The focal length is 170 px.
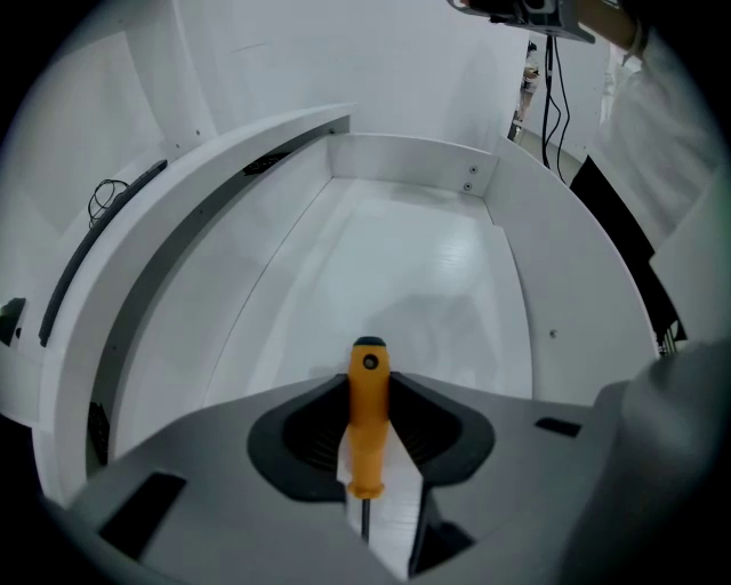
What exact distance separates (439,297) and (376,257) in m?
0.071

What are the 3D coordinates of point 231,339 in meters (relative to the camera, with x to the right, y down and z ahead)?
(-0.136, 0.047, 0.143)

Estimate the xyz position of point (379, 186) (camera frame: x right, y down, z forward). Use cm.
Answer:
(2.0, -17.6, 26.0)

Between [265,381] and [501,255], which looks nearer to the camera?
[265,381]

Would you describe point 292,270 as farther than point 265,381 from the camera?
Yes

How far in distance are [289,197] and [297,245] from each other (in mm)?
69

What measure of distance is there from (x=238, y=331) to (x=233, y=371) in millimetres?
40

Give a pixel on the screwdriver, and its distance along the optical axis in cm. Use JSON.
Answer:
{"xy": [368, 429], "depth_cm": 8.9}

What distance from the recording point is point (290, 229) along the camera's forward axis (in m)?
0.215

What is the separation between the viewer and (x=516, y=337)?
0.380ft

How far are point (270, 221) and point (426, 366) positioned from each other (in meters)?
0.215

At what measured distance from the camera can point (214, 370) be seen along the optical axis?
12.7cm

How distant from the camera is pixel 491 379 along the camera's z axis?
0.339 ft

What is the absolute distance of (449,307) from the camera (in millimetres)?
138

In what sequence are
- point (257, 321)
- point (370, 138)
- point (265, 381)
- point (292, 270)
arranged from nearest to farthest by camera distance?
point (265, 381), point (257, 321), point (292, 270), point (370, 138)

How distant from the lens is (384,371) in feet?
0.320

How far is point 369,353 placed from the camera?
101 mm

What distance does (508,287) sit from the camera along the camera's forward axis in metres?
0.141

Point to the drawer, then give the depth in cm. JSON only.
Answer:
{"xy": [400, 257], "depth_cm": 16.9}
